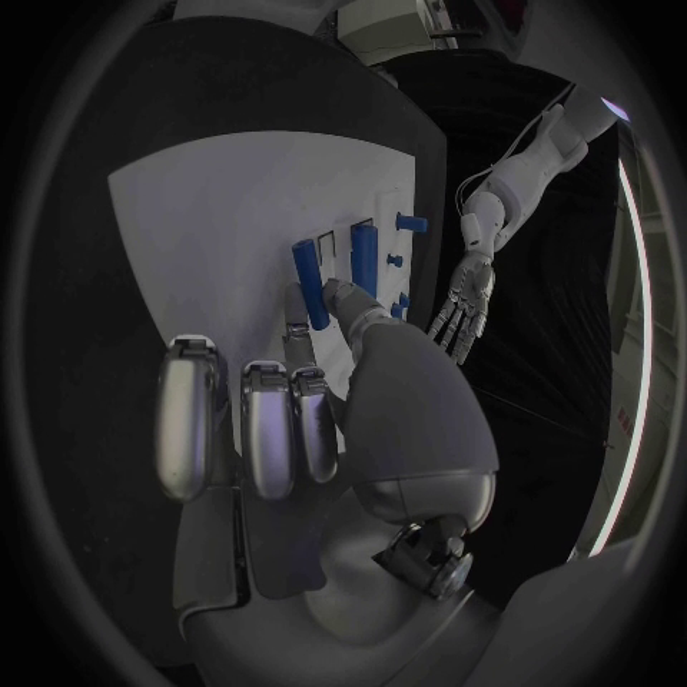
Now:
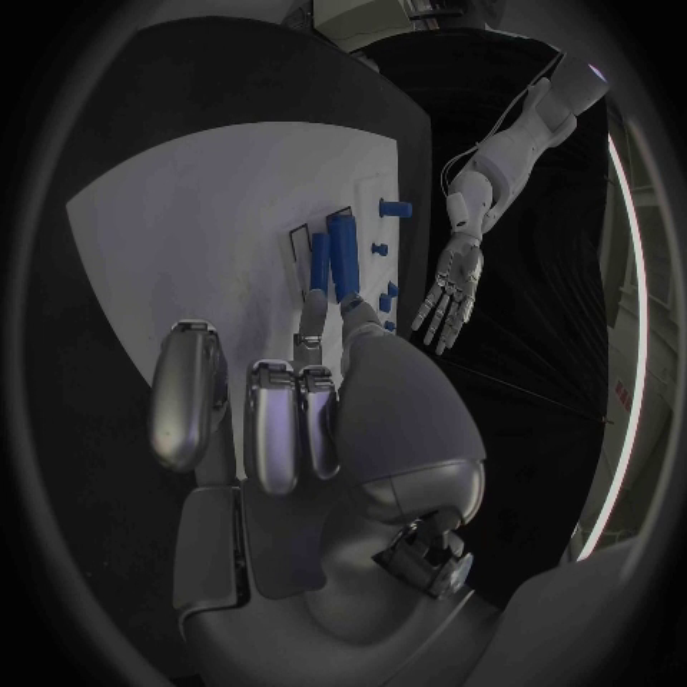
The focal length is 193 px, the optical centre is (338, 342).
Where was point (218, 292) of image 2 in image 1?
[248, 285]
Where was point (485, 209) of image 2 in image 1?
[497, 229]
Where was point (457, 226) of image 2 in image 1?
[470, 245]
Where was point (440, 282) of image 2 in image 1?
[453, 298]
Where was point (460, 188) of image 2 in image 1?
[473, 207]
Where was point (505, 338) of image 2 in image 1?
[511, 358]
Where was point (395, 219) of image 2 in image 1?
[409, 233]
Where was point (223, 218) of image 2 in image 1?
[258, 216]
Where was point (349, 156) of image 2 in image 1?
[372, 170]
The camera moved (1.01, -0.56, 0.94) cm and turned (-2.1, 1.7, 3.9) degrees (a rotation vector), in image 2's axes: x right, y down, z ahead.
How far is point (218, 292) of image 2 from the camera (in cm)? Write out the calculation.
In image 1: (248, 285)
Lens distortion: too large to triangulate
Estimated depth ≈ 10.6 cm
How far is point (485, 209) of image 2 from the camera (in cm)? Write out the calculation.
In image 1: (497, 229)
Lens distortion: too large to triangulate
Estimated depth ≈ 29.0 cm
